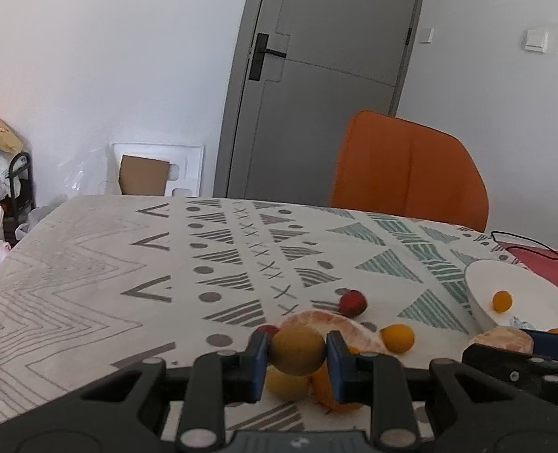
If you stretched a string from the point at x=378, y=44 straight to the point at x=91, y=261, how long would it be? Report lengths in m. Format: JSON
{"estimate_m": 1.70}

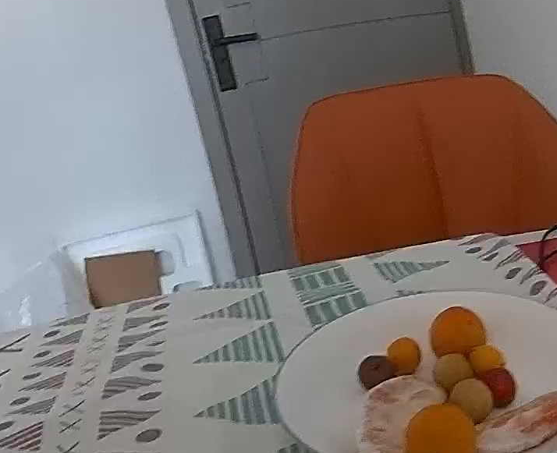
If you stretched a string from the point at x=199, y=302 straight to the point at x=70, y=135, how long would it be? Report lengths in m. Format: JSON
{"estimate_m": 1.32}

